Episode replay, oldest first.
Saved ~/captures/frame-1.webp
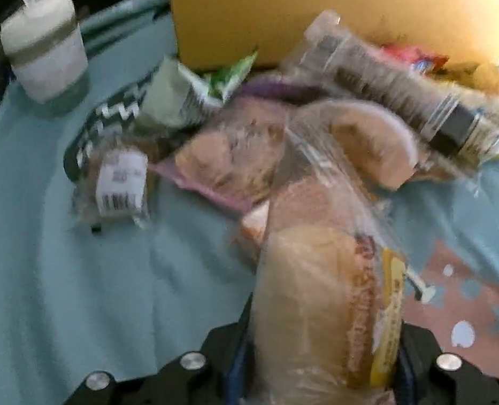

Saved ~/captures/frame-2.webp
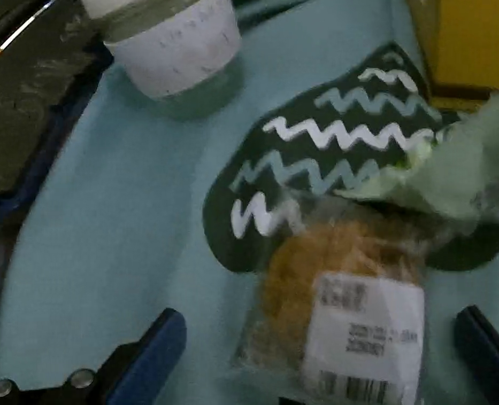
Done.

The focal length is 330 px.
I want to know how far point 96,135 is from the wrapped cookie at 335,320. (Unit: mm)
188
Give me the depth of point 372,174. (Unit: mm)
140
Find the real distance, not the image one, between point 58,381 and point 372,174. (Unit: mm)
185
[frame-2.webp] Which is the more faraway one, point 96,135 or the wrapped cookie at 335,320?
point 96,135
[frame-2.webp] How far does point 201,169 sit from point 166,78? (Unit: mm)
57
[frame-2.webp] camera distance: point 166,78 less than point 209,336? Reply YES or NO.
NO
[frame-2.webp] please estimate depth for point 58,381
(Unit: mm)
127
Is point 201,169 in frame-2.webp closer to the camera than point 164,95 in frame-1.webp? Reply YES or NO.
YES
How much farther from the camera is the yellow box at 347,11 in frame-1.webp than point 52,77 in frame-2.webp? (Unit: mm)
38
